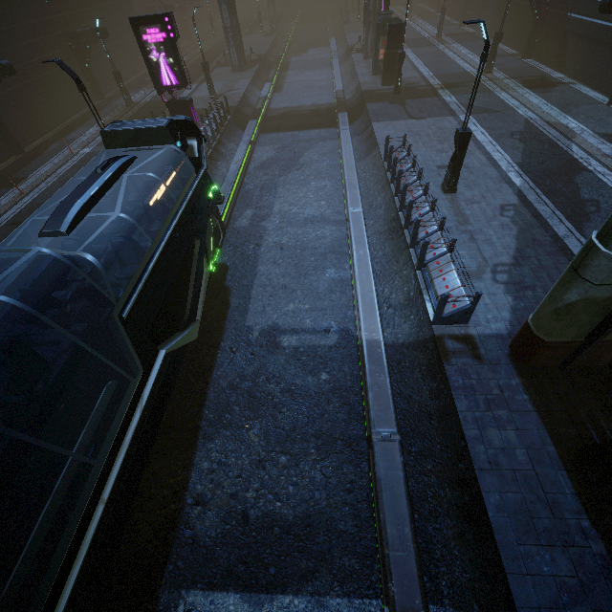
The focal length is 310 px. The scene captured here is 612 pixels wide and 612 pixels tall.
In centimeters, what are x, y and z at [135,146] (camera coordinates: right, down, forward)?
(-490, -457, 878)

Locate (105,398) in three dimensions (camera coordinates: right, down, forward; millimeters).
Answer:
(-3667, 1689, 5602)

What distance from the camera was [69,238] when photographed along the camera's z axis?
23.0ft

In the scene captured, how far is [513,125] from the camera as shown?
1758 centimetres

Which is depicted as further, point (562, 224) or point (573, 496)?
point (562, 224)

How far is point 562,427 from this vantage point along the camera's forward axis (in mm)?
6867

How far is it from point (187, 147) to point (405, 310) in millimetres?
8697

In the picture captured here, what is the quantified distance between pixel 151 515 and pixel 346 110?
84.3 feet

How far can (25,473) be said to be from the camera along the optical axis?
5.84m

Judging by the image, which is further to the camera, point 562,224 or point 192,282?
point 562,224

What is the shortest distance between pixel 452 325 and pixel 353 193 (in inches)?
343

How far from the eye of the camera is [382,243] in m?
12.9

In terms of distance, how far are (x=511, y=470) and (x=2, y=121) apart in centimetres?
3158

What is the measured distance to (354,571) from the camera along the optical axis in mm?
6402

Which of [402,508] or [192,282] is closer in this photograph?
[402,508]

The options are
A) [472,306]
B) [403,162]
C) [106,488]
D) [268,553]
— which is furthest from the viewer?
[403,162]

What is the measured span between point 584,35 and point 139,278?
32121mm

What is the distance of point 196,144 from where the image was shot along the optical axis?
970 centimetres

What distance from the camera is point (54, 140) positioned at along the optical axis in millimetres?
22750

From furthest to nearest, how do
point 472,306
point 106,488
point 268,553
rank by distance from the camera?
point 472,306
point 268,553
point 106,488

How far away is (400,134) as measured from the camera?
18125 millimetres

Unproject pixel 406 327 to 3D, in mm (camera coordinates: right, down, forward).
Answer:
(3256, 694, 9875)

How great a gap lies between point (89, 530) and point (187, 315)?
495 centimetres
